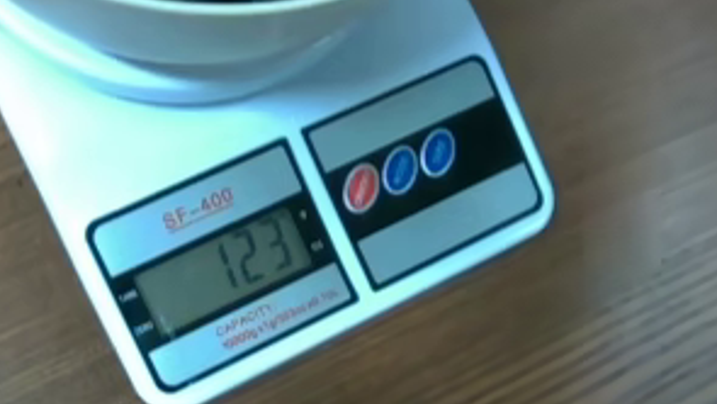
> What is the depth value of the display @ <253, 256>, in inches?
9.5
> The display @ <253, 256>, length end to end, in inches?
2.0
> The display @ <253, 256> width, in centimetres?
2.1
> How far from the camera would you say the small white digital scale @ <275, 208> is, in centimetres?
24.3
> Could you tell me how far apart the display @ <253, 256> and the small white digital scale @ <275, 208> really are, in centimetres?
1.6
